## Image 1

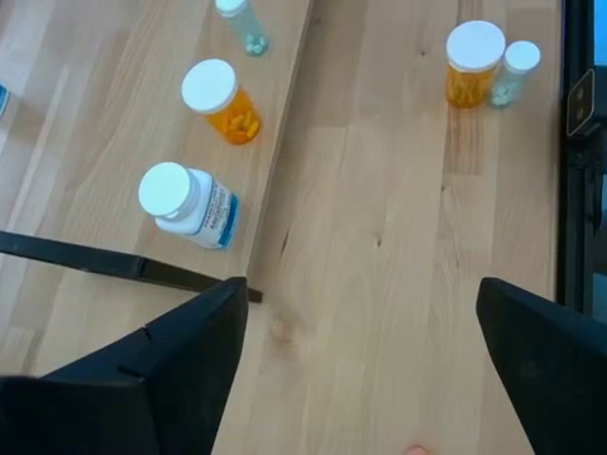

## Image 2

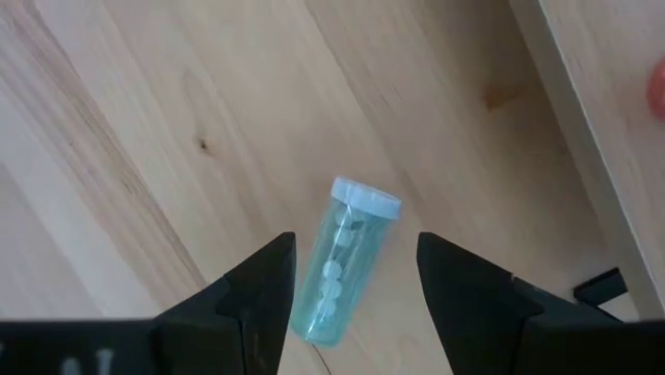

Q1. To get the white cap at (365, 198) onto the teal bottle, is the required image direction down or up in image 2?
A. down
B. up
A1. A. down

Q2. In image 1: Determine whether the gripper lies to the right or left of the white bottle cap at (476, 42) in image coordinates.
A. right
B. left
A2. B. left

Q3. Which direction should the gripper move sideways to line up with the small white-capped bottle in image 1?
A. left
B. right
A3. B. right

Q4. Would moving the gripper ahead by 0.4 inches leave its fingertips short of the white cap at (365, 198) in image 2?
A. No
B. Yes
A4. B. Yes

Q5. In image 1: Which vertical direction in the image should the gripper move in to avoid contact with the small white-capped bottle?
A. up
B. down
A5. B. down

